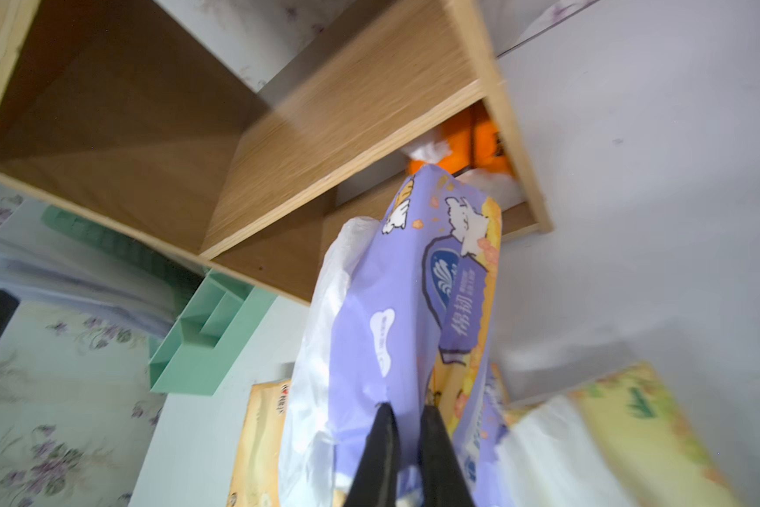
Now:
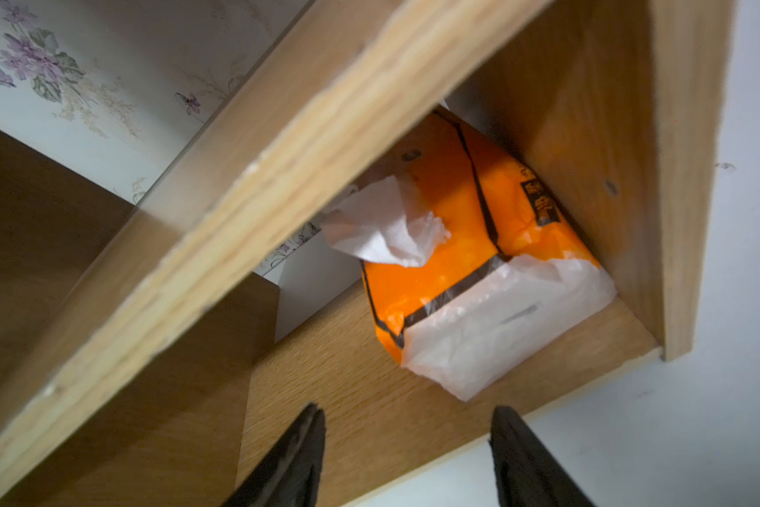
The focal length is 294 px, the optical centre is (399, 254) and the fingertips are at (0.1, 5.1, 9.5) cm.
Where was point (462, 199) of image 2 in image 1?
[459, 141]
